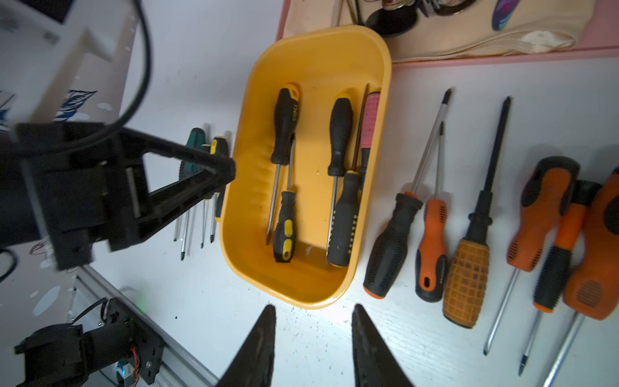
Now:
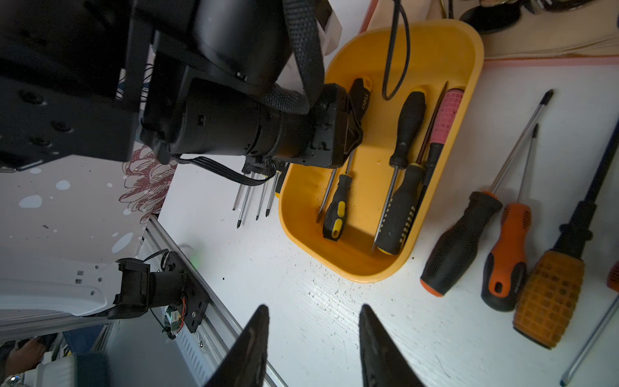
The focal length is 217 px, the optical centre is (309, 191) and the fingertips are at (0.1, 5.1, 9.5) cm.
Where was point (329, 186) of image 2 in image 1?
[273, 204]
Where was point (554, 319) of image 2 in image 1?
[471, 302]
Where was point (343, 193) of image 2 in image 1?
[288, 211]
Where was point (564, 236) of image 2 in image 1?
[471, 225]
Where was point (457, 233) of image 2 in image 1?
[388, 237]
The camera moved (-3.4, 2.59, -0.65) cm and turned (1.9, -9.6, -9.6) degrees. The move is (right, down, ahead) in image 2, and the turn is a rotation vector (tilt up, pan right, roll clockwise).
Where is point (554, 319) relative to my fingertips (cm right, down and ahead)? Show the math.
In image 1: (471, 302)
Lens distortion: small
Corrected for the turn = (471, 302) rotated by (-1.9, 9.6, 9.6) degrees = (514, 363)
Parallax in y = 363 - 319 = 44 px
Pixels from centre = 363 - 191 = 172 px
Depth = (focal length × move down - pixels from centre × move ahead) / parallax = (217 × 2.59 - 172 × (-0.65)) / 44 = (562.03 - (-111.8)) / 44 = 673.83 / 44 = 15.3 cm
Right of the camera ≈ 17.3 cm
Down from the camera ≈ 8.4 cm
Offset = (right, down, depth) - fingertips = (17.3, 8.4, 15.3) - (0.1, 5.1, 9.5) = (17.2, 3.3, 5.8) cm
Would closing now pinch that exact spot? no
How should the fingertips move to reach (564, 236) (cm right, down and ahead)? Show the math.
In image 1: (471, 225)
Lens distortion: small
Corrected for the turn = (471, 225) rotated by (-1.9, 9.6, 9.6) degrees = (527, 273)
Parallax in x = 527 - 564 = -37 px
Pixels from centre = 527 - 309 = 218 px
Depth = (focal length × move right - pixels from centre × move ahead) / parallax = (217 × (-3.4) - 218 × (-0.65)) / (-37) = (-737.8 - (-141.7)) / (-37) = -596.1 / (-37) = 16.1 cm
Right of the camera ≈ 18.9 cm
Down from the camera ≈ 3.1 cm
Offset = (right, down, depth) - fingertips = (18.9, 3.1, 16.1) - (0.1, 5.1, 9.5) = (18.8, -2.0, 6.6) cm
Would closing now pinch that exact spot? no
